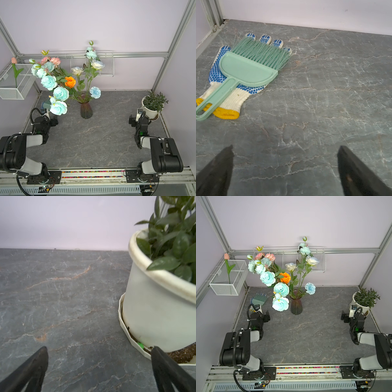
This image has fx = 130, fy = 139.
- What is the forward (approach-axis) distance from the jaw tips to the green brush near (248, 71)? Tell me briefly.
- 16.5 centimetres in the pointing direction.
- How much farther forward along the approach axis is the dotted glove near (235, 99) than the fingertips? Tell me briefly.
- Roughly 11.6 centimetres.
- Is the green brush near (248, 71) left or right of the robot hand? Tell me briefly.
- It's left for the green brush near (248, 71).
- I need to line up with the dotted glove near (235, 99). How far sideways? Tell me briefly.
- Estimate: 7.6 centimetres to the left.
